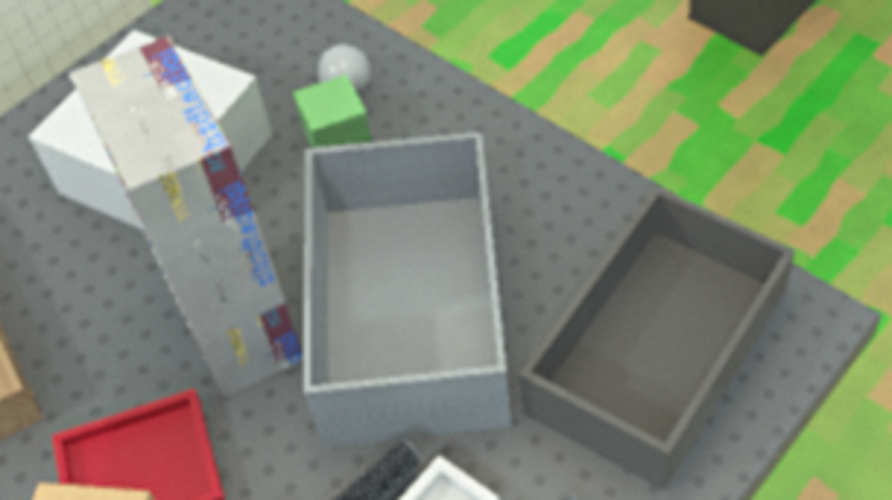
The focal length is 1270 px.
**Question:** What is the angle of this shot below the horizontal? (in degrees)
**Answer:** 54 degrees.

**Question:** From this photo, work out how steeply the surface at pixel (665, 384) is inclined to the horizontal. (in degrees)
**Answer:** 0 degrees.

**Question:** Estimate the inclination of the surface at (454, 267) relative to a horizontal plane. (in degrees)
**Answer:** 0 degrees.

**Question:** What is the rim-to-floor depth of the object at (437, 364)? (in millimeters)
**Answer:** 67 millimetres.

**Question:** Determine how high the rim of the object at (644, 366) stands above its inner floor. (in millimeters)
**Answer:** 45 millimetres.

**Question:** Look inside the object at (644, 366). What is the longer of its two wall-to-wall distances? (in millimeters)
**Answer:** 165 millimetres.

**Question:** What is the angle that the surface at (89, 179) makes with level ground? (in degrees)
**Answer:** 89 degrees.

